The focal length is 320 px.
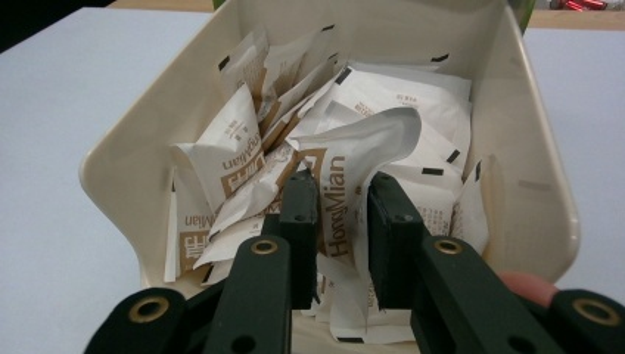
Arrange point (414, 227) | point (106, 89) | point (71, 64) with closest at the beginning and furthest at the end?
point (414, 227), point (106, 89), point (71, 64)

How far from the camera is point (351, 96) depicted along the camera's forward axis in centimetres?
15.7

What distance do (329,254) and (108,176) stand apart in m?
0.08

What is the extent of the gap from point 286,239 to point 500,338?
0.05 metres

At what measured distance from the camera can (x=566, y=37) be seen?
0.32 m

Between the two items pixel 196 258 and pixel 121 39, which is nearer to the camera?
pixel 196 258

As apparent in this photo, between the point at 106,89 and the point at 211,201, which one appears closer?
the point at 211,201

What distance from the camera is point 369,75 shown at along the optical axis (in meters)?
0.16

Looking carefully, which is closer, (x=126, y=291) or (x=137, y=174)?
(x=137, y=174)

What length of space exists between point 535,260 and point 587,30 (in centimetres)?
42.8

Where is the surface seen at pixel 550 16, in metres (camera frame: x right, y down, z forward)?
(0.292, -0.196, 0.387)

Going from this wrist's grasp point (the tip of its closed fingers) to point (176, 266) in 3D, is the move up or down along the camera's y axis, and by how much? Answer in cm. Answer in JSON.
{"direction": "down", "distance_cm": 3.0}

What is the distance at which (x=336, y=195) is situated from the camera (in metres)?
0.10

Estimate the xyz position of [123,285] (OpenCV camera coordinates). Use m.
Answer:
(-0.115, 0.066, 0.195)

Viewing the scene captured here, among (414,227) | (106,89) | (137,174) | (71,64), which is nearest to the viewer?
(414,227)

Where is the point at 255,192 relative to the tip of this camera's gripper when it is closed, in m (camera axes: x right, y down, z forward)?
(-0.034, -0.002, 0.030)

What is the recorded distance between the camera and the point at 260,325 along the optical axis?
5.1 cm

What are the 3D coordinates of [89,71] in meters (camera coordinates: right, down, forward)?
(-0.265, -0.127, 0.379)

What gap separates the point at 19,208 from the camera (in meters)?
0.24

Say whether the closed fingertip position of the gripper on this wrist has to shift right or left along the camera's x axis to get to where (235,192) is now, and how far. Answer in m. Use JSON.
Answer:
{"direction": "left", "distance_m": 0.047}

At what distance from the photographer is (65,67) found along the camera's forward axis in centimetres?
39.3

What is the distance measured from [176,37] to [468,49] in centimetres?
37.9

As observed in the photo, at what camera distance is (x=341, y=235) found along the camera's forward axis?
10.0 centimetres

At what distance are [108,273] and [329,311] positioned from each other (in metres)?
0.17

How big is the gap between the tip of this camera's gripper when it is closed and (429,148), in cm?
5.9

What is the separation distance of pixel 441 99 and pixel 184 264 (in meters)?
0.14

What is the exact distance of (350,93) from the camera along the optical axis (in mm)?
157
